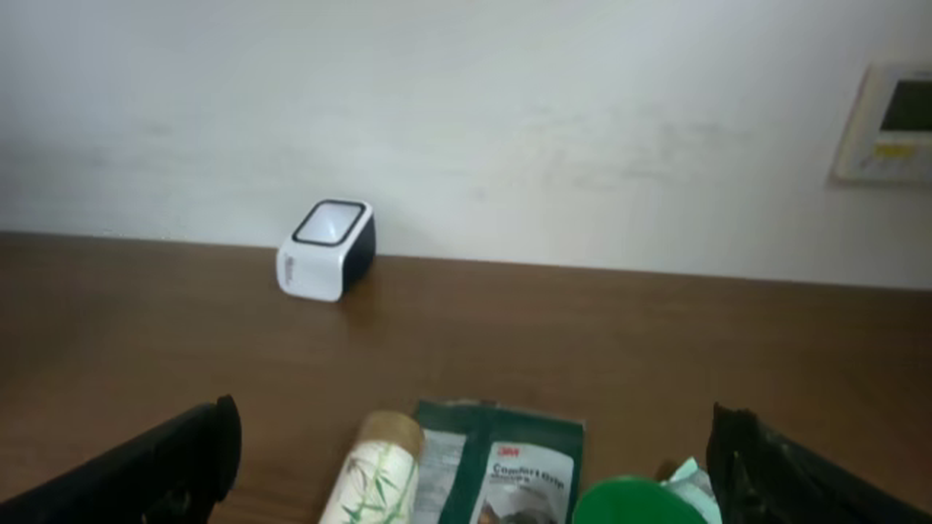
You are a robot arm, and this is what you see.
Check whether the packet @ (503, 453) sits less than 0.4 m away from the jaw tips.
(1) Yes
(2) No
1
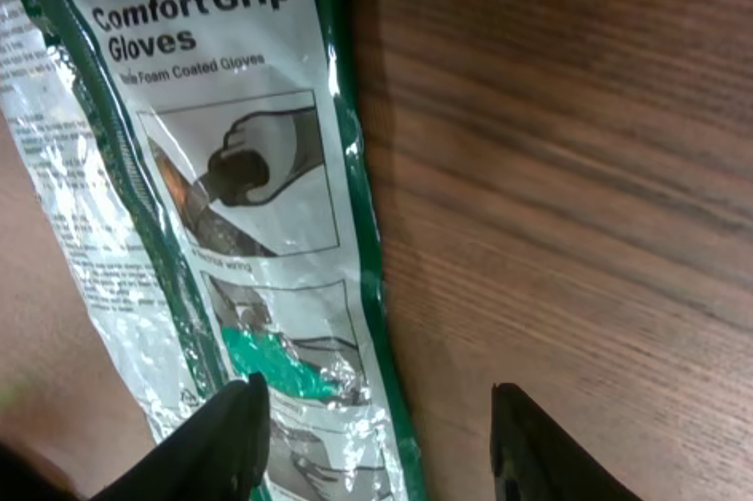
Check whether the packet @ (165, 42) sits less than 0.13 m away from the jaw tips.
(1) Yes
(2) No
1
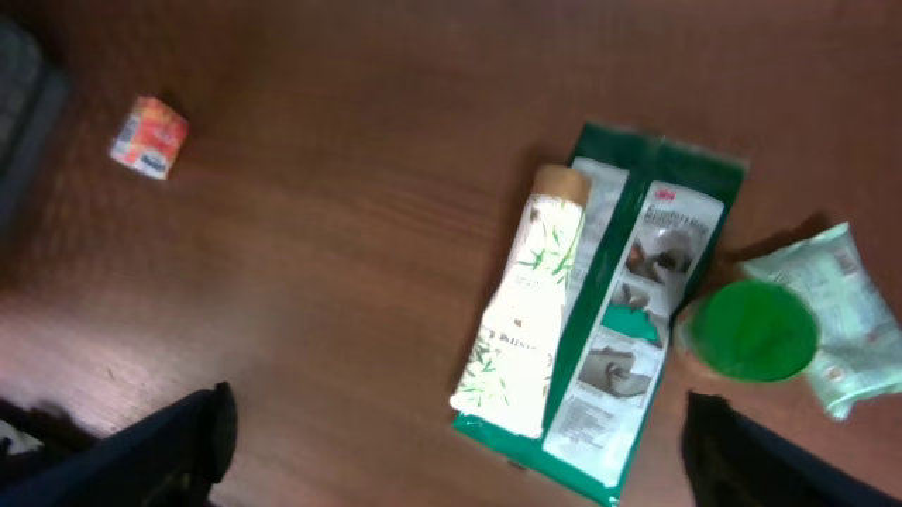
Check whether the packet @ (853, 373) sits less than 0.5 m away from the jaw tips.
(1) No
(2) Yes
2
